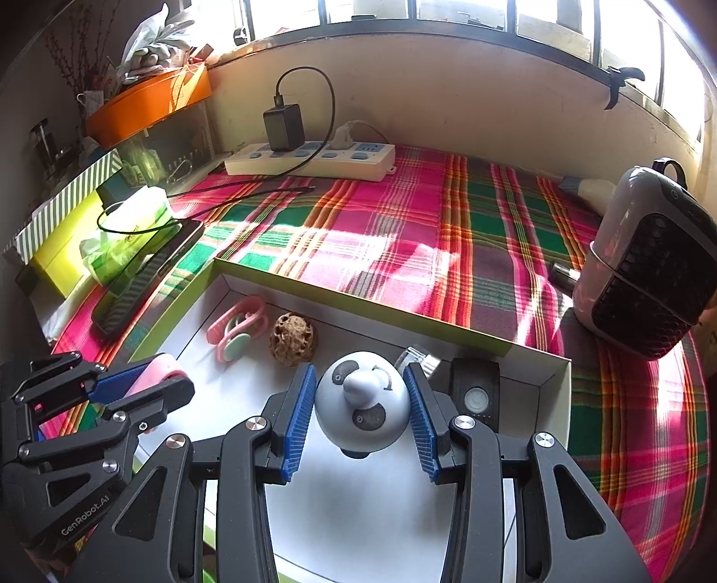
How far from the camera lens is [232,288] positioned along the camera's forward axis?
0.654ft

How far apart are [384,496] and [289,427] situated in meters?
0.075

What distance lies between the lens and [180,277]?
0.733ft

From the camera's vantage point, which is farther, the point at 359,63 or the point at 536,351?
the point at 359,63

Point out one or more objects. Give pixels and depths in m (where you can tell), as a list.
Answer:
- round button [476,397]: 0.119 m
- metal cap [418,358]
- brown wrinkled walnut [294,339]: 0.144 m

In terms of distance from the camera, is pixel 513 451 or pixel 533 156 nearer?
pixel 513 451

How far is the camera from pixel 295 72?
0.323m

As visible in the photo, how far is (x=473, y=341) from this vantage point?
13.1 centimetres

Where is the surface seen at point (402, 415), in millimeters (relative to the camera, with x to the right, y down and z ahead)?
(17, 44, 98)

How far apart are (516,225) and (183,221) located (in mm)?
368

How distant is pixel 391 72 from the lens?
29.5cm

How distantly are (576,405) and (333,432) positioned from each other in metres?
0.153

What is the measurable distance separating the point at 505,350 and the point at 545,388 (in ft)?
0.135

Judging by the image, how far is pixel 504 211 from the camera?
25.9 centimetres

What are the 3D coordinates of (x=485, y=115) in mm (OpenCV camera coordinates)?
(186, -266, 298)

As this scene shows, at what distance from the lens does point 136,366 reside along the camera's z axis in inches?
4.42

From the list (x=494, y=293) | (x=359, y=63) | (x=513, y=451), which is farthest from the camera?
(x=359, y=63)

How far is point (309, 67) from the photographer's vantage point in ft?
0.868
